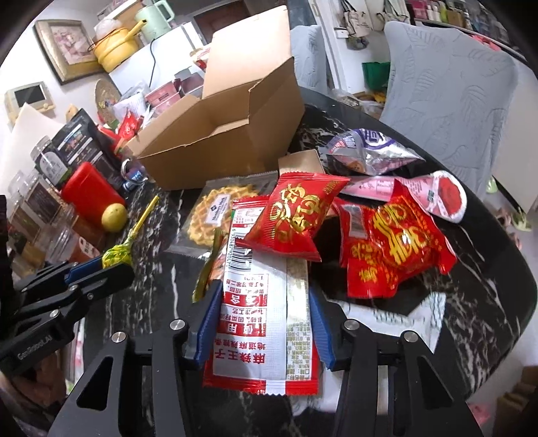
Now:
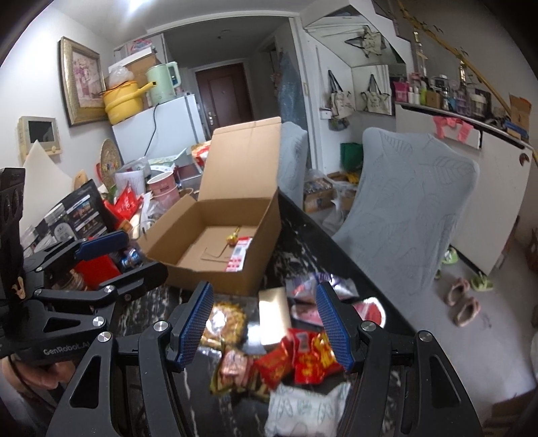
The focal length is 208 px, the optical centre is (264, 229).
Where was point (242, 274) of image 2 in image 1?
[249, 132]
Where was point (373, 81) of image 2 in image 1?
[388, 3]
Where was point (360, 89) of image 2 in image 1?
[375, 10]
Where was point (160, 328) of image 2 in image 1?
on the gripper
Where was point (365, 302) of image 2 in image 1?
[433, 175]
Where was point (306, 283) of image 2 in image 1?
[347, 139]
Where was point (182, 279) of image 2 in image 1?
[181, 173]
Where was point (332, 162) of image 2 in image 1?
[355, 82]
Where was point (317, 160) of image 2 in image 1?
[339, 79]
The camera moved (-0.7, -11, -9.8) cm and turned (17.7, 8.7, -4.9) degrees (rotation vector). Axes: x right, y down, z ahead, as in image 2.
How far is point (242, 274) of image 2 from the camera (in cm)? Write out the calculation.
Match in image 1: (249, 132)
Lens distortion: too large to triangulate
Depth by eye ≈ 31.4 cm
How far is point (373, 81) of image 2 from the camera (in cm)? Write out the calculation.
Match in image 1: (388, 3)
Lens distortion: too large to triangulate
Depth by eye ≈ 168.8 cm
